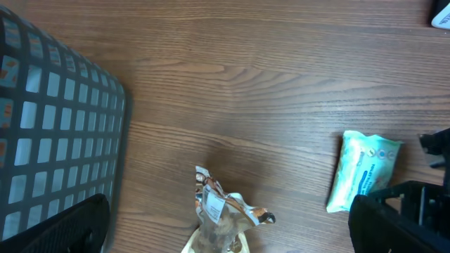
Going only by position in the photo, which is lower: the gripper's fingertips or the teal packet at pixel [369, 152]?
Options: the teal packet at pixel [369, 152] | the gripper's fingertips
the gripper's fingertips
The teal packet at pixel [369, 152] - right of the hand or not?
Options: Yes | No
Yes
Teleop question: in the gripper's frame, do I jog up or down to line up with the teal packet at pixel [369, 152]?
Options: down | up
down
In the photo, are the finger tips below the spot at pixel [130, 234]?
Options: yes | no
no
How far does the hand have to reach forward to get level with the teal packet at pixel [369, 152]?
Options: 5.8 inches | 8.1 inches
8.1 inches
